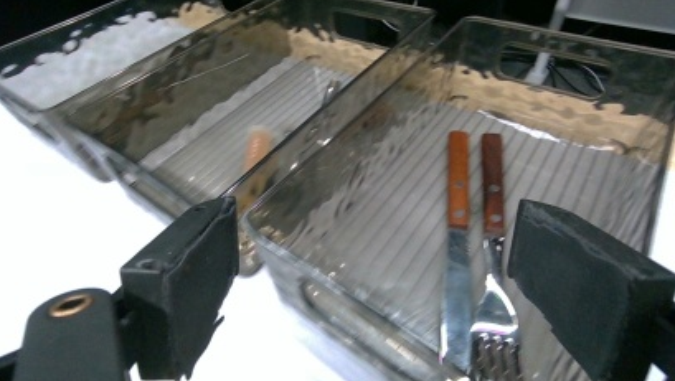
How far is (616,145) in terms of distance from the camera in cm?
28.1

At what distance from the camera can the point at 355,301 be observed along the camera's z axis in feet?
0.455

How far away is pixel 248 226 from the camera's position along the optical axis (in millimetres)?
166

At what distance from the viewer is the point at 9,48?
0.336 meters

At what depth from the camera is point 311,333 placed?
209 mm

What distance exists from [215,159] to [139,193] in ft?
0.252

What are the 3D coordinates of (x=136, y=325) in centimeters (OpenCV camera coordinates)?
(-3.5, 2.3, 6.1)

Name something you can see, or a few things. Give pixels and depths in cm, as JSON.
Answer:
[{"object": "knife", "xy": [459, 239], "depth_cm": 23.3}]

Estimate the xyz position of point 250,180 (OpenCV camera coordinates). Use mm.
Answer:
(-47, -5, 194)

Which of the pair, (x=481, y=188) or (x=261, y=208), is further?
(x=481, y=188)

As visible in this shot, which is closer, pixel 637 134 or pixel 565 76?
pixel 637 134

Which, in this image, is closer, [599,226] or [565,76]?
[599,226]

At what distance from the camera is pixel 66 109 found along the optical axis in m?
0.258

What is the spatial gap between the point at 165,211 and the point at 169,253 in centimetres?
19.3

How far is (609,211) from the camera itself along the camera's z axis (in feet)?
0.795

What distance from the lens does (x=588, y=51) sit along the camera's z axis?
0.850 ft

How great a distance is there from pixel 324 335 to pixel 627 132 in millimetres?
273

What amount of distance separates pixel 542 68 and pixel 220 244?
5.514 feet
